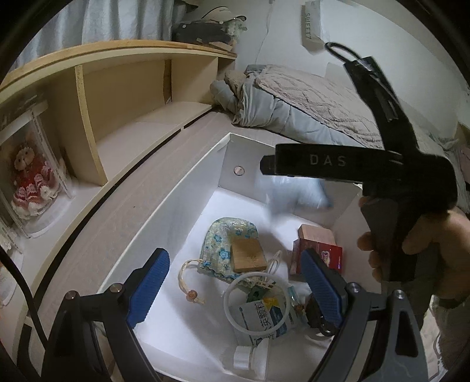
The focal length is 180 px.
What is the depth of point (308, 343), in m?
0.17
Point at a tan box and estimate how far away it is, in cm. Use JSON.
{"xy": [247, 251], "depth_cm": 24.3}
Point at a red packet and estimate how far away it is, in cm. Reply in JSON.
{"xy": [332, 254], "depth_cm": 24.5}
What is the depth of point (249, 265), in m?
0.22
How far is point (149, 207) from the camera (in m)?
0.31
